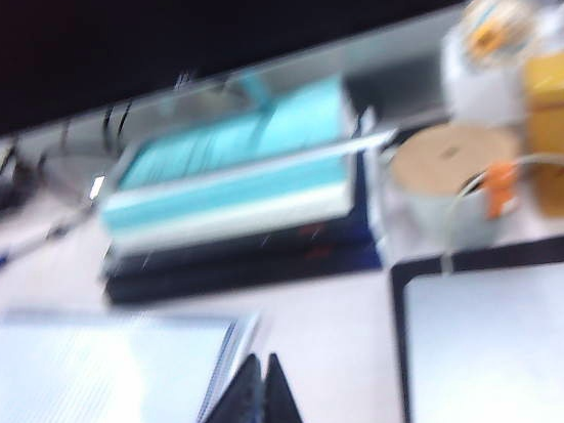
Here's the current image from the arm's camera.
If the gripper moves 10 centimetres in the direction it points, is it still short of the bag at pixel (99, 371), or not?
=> yep
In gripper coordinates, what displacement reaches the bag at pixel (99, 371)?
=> left 18.5 centimetres; down 28.8 centimetres; forward 20.4 centimetres
